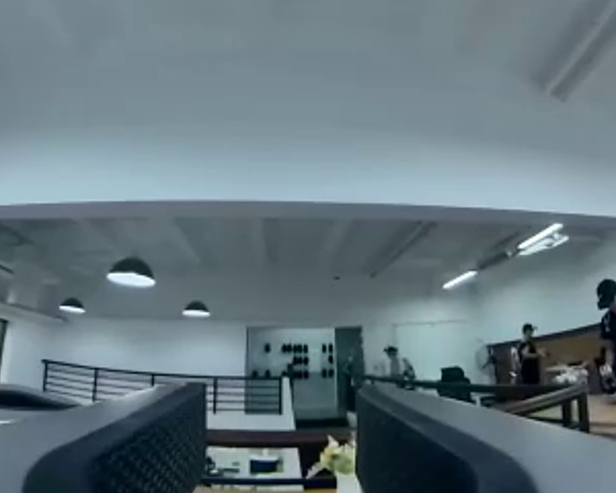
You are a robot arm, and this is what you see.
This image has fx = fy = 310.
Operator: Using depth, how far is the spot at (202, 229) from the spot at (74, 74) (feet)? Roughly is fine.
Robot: That's roughly 11 ft.
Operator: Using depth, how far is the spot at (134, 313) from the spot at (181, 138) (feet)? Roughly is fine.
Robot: That's roughly 19 ft.
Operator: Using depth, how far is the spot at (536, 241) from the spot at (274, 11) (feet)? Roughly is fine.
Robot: That's roughly 16 ft.
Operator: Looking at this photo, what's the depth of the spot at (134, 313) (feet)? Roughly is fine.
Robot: About 20 ft.
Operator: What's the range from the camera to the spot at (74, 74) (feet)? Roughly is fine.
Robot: Around 6 ft.
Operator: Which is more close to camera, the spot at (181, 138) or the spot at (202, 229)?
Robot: The spot at (181, 138) sits closer.
